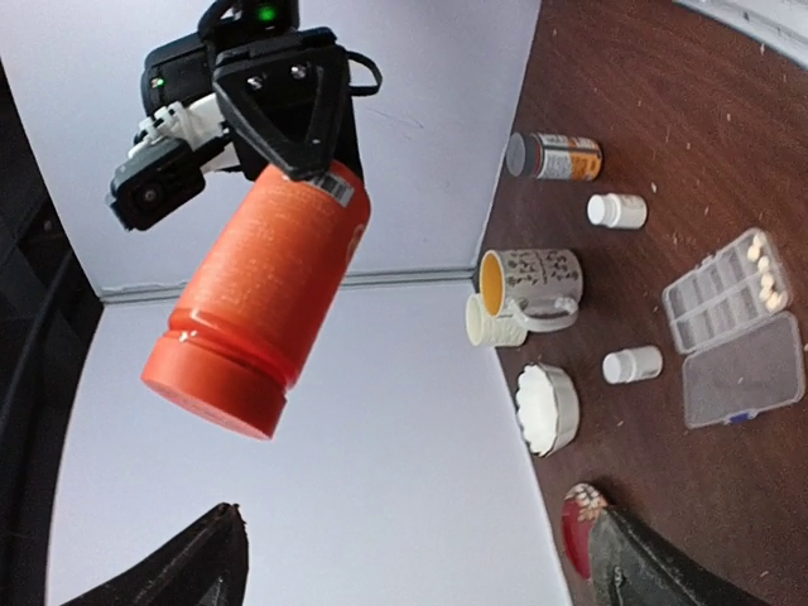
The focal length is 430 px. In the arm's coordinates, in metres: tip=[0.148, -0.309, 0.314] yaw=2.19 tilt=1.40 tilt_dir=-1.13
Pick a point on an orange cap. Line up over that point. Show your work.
Orange cap: pixel (200, 379)
Spot straight below the gripper: right of the image
Gap right in the image ≈ -0.040 m
Gap up in the image ≈ 0.028 m
Image right, in the arm's axes = (cos(yaw), sin(yaw)) = (cos(2.19), sin(2.19)) = (-0.580, 0.814)
Image up, in the arm's axes = (-sin(yaw), cos(yaw)) = (-0.814, -0.580)
Move = gap right × image right + gap up × image up = -0.040 × (-0.580, 0.814) + 0.028 × (-0.814, -0.580) = (0.000, -0.049) m
Target = tip + move = (0.148, -0.309) + (0.000, -0.049) = (0.148, -0.358) m
Distance to move = √(0.000² + (-0.049)²) = 0.049 m
Already lined up (within 0.02 m)? 0.049 ≥ 0.02, so no
